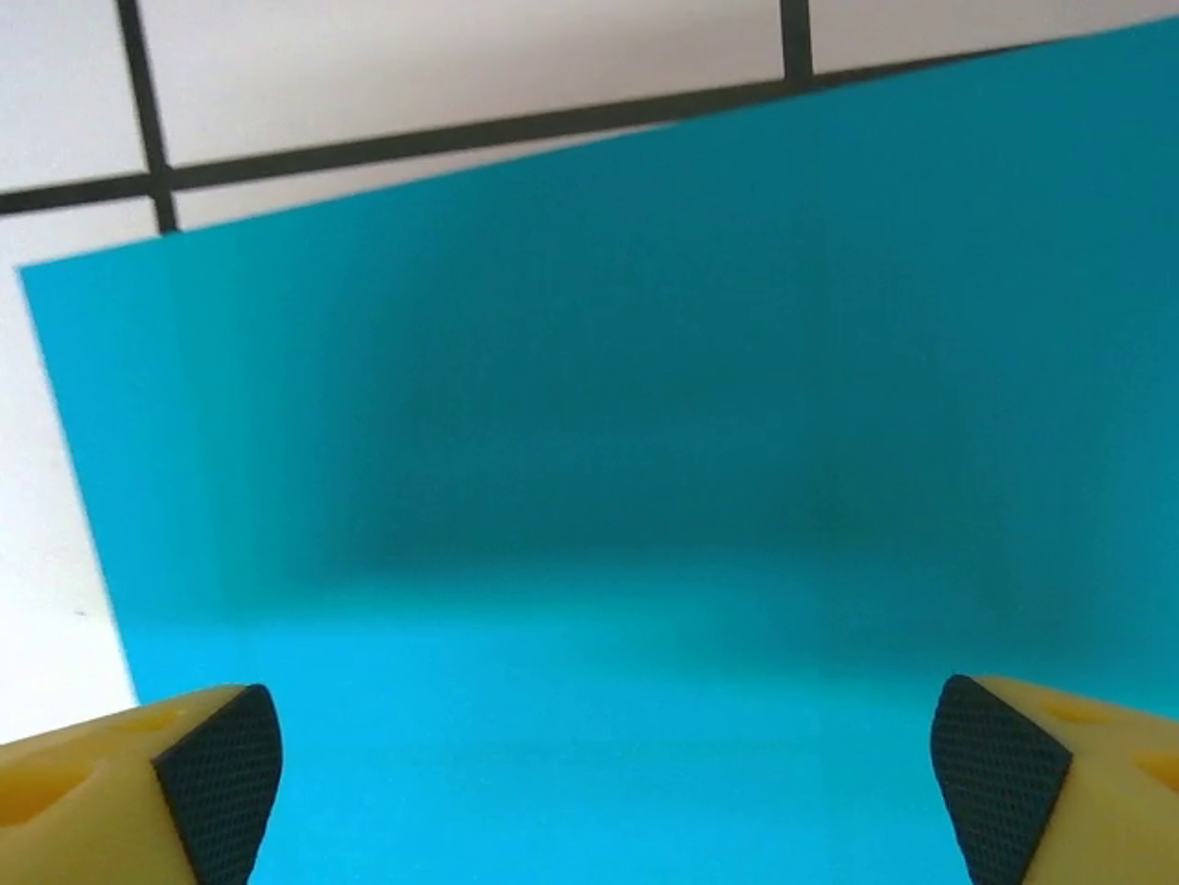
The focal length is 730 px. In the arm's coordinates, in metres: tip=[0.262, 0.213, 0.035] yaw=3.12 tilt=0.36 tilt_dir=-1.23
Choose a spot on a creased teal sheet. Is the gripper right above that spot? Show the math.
Creased teal sheet: at (603, 483)
Where the gripper would land: (625, 639)
Offset right in the image ≈ -0.003 m
Offset up in the image ≈ 0.027 m
Image right, in the arm's axes = (cos(yaw), sin(yaw)) = (cos(3.12), sin(3.12)) = (-1.000, 0.022)
Image up, in the arm's axes = (-sin(yaw), cos(yaw)) = (-0.022, -1.000)
Move = offset right × image right + offset up × image up = -0.003 × (-1.000, 0.022) + 0.027 × (-0.022, -1.000) = (0.002, -0.027) m
Goal = tip + move = (0.262, 0.213) + (0.002, -0.027) = (0.264, 0.186) m
Distance to move = √(0.002² + (-0.027)²) = 0.027 m
Lined up (within 0.02 m)? 0.027 ≥ 0.02, so no
